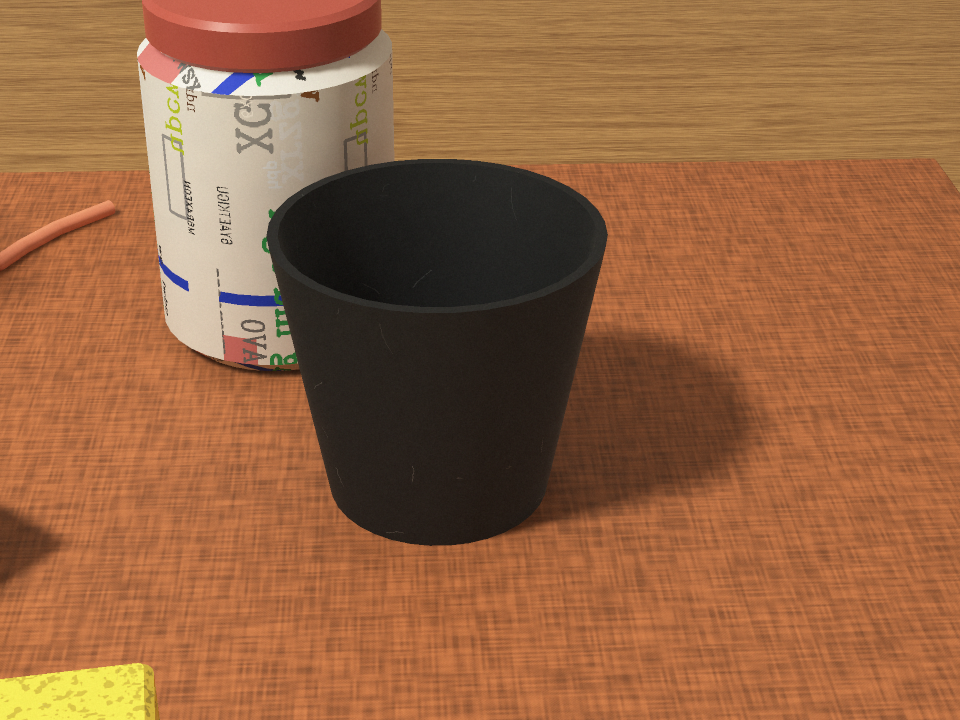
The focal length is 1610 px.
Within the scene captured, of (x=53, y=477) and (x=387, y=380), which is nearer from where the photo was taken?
(x=387, y=380)

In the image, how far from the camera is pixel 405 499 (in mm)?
439

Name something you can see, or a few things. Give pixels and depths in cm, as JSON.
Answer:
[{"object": "cup", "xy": [437, 379], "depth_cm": 40.9}]

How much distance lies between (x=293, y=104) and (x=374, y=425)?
0.109m

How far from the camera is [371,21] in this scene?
1.600 feet

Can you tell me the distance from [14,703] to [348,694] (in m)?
0.089

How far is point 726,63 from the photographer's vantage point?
8.572 feet

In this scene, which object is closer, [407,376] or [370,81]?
[407,376]

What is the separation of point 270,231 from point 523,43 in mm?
2307

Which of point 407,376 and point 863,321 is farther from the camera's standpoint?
point 863,321

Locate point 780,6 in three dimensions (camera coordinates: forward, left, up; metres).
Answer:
(2.853, -0.532, 0.626)

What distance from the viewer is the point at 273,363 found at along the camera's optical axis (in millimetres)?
519

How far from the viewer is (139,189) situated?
644 mm

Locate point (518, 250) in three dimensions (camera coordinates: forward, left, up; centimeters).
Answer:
(47.3, -1.1, 3.2)

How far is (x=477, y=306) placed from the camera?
398mm

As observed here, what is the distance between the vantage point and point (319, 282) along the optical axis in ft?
1.515

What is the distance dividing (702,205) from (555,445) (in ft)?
0.686

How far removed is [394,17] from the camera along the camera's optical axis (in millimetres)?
2785
